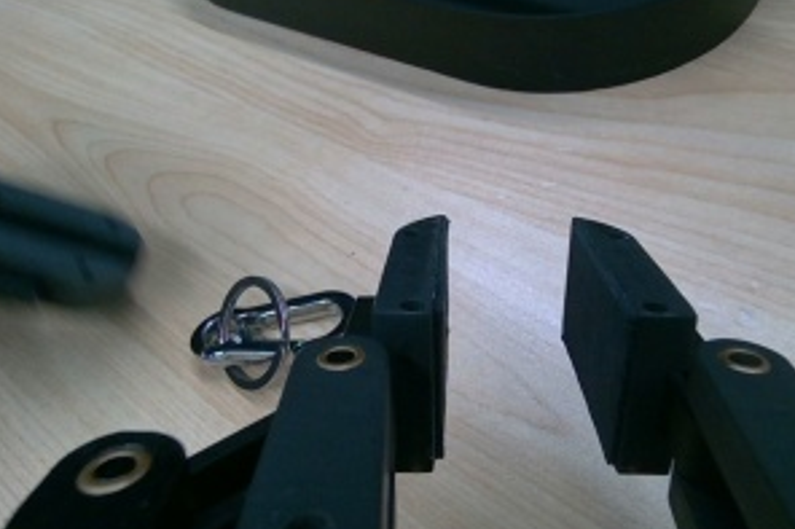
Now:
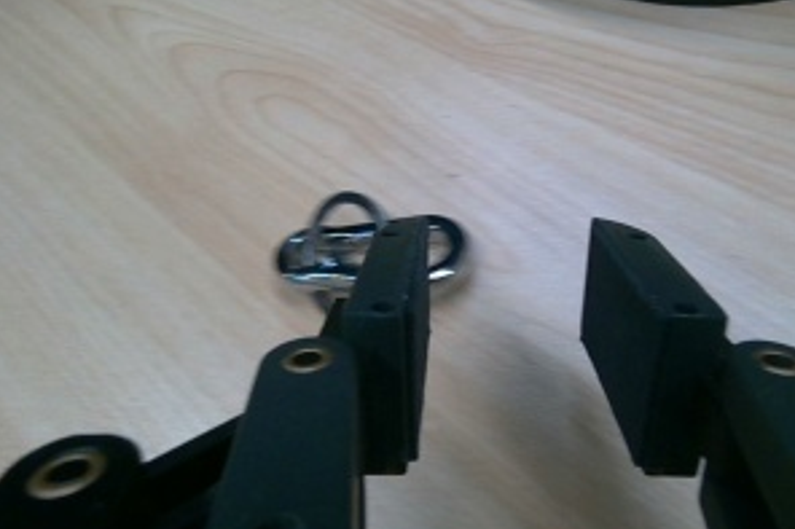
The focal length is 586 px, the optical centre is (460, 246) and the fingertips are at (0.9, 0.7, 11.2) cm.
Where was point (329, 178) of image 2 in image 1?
[243, 264]
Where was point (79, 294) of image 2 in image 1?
[12, 387]
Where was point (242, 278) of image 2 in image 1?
[164, 360]
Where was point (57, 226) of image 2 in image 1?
out of view
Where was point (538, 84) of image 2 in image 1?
[426, 168]
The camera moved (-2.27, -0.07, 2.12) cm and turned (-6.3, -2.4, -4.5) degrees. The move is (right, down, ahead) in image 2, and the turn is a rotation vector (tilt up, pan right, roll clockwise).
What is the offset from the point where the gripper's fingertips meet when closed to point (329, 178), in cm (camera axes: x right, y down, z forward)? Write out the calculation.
In image 1: (243, 264)
Lens distortion: small
With the camera's turn undone = (243, 264) rotated by (6.3, 2.4, 4.5) degrees = (271, 184)
Parallax in x = 271 - 329 = -58 px
Pixels from centre = 271 - 460 = -189 px
Depth = (focal length * move right - pixels from centre * move ahead) / parallax = (586 * (-2.27) - (-189) * 2.12) / (-58) = (-1330.22 - (-400.68)) / (-58) = -929.54 / (-58) = 16.0 cm
Right of the camera = (x - centre x) * depth / focal length = (329 - 460) * 16.0 / 586 = -3.6 cm
Down from the camera = (y - centre y) * depth / focal length = (178 - 246) * 16.0 / 586 = -1.9 cm
Offset = (right, down, depth) - fingertips = (-3.6, -1.9, 16.0) - (0.9, 0.7, 11.2) = (-4.5, -2.6, 4.8) cm
Between the fingers? no
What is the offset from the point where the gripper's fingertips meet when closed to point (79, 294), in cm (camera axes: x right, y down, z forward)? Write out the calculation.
In image 1: (12, 387)
Lens distortion: small
With the camera's turn undone = (12, 387) rotated by (6.3, 2.4, 4.5) degrees = (50, 284)
Parallax in x = 50 - 79 = -29 px
Pixels from centre = 50 - 460 = -410 px
Depth = (focal length * move right - pixels from centre * move ahead) / parallax = (586 * (-2.27) - (-410) * 2.12) / (-29) = (-1330.22 - (-869.2)) / (-29) = -461.02 / (-29) = 15.9 cm
Right of the camera: about -10.5 cm
Down from the camera: about 1.3 cm
Offset = (right, down, depth) - fingertips = (-10.5, 1.3, 15.9) - (0.9, 0.7, 11.2) = (-11.4, 0.6, 4.7) cm
Between the fingers? no
